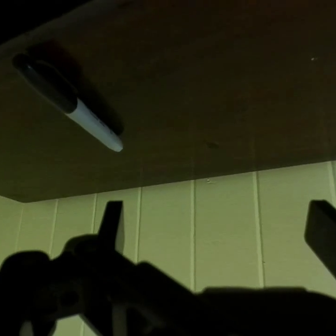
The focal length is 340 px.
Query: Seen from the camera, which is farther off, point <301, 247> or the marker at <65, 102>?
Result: Looks like point <301, 247>.
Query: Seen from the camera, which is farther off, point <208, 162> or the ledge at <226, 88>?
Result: Looks like point <208, 162>.
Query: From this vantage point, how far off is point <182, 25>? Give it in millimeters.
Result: Somewhere near 192mm.
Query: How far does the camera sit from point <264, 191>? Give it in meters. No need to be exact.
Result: 0.39m or so.
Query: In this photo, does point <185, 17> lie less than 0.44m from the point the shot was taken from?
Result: yes
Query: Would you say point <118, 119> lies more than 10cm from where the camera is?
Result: yes
